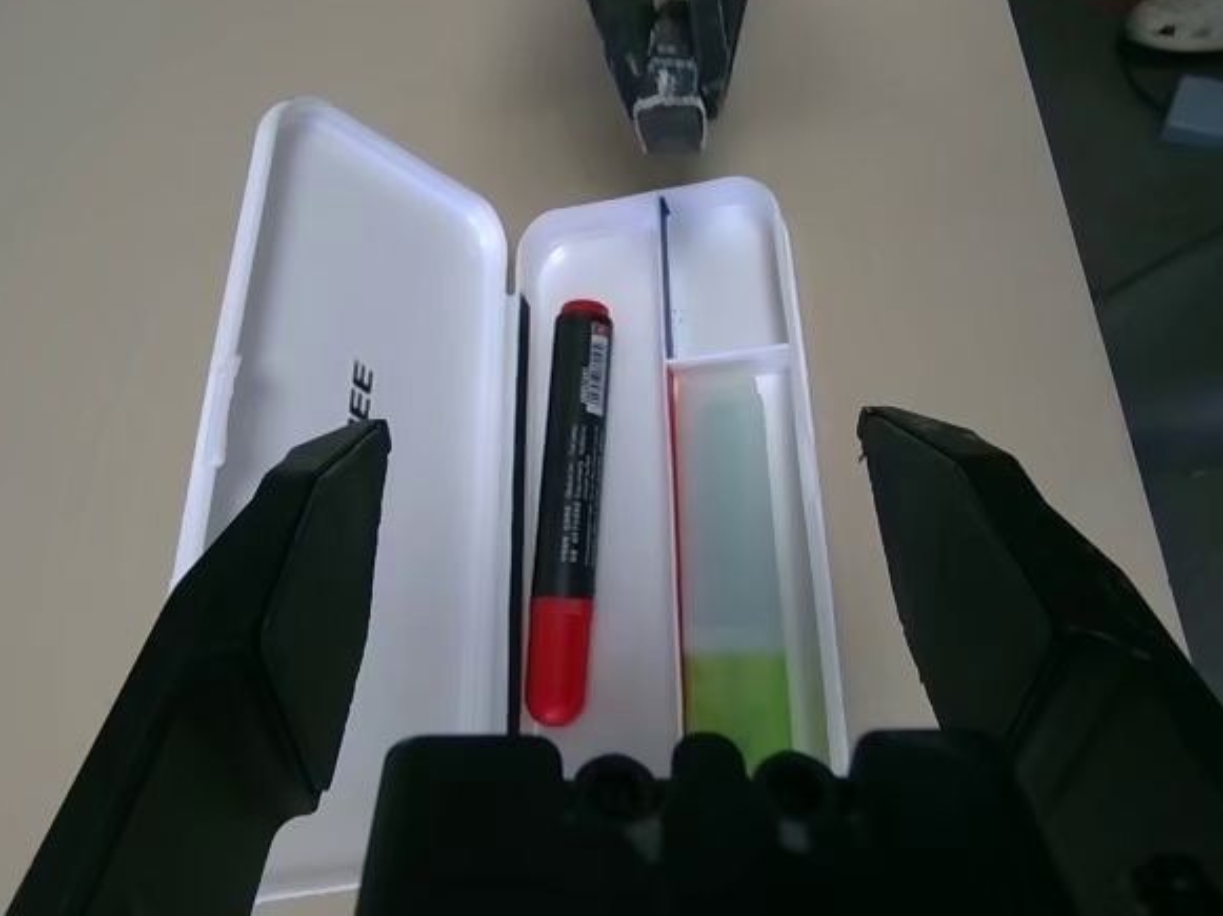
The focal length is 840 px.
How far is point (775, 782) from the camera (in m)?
0.06
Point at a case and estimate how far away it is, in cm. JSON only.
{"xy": [369, 306], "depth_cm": 23.4}
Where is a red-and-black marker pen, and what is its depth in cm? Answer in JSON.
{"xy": [579, 363], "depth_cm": 25.3}
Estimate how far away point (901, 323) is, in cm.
24.8
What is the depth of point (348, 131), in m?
0.24
